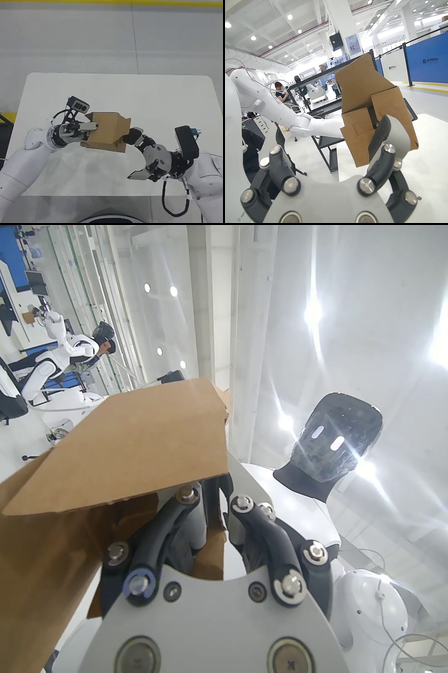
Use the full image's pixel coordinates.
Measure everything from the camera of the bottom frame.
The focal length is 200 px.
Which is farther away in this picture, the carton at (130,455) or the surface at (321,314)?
the surface at (321,314)
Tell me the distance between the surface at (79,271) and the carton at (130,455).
~6.77 m
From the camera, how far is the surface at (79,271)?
~4.29 m
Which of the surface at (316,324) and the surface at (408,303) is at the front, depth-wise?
the surface at (408,303)
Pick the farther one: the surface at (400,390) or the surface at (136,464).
the surface at (400,390)
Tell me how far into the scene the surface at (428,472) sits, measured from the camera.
~3.13 m
